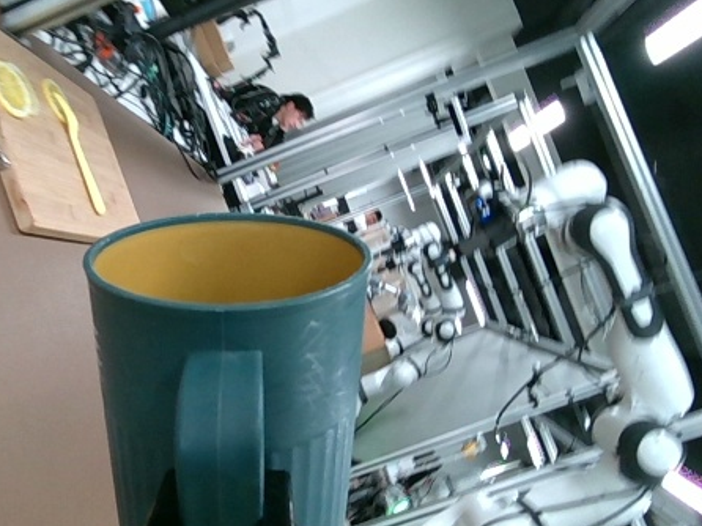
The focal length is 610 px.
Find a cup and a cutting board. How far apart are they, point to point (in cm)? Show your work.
Cup: pixel (230, 314), depth ≈ 13.1 cm
Cutting board: pixel (44, 185), depth ≈ 62.2 cm
Gap across the image ≈ 23.9 cm
Depth gap = 62.2 - 13.1 = 49.1 cm
Straight-line distance = sqrt(gap across the image^2 + depth gap^2) = sqrt(23.9^2 + 49.1^2) = 54.6 cm
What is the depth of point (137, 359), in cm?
14.0
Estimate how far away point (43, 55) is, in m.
0.790
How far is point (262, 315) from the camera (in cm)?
13.3
